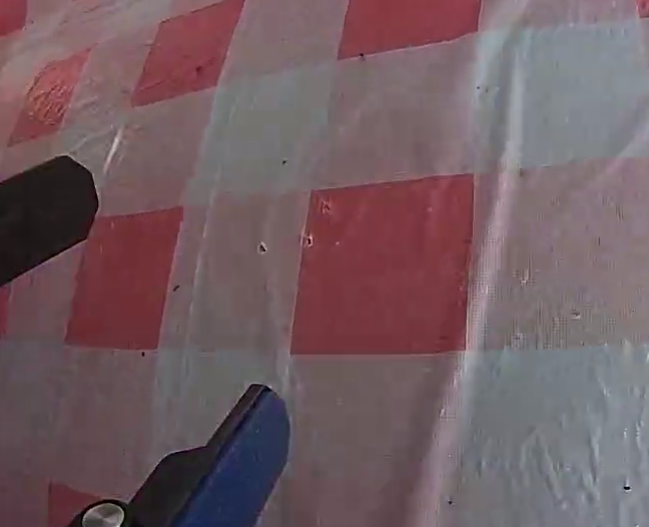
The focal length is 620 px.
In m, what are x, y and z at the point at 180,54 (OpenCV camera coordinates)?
(-0.073, -0.095, 0.278)

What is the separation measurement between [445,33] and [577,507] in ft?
0.535

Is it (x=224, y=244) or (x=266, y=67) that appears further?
(x=266, y=67)

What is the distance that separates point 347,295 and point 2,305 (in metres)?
0.193

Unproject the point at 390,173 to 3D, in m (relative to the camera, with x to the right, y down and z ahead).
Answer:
(0.021, -0.029, 0.197)

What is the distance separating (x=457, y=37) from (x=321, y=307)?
105 millimetres

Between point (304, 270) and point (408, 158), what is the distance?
49 mm

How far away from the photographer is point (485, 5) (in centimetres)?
20.6

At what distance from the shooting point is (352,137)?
0.689ft

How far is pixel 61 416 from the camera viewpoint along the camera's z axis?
9.14 inches

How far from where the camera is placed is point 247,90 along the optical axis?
0.802 ft

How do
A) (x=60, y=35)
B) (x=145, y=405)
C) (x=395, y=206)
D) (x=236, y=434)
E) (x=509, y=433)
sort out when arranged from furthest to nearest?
(x=60, y=35) > (x=145, y=405) > (x=395, y=206) > (x=509, y=433) > (x=236, y=434)

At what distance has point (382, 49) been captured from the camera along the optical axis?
220mm

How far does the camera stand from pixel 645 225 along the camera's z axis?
5.98 inches

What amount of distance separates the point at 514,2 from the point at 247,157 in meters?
0.113

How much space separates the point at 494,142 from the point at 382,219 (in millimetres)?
42

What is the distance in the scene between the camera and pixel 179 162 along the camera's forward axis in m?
0.247

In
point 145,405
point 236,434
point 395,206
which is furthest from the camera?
point 145,405

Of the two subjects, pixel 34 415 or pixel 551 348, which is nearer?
pixel 551 348

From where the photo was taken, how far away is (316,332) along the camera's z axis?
7.43 inches

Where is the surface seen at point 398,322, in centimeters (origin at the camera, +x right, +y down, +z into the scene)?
(2.1, 1.7, 17.7)

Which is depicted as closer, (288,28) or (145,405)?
(145,405)

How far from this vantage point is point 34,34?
382 millimetres
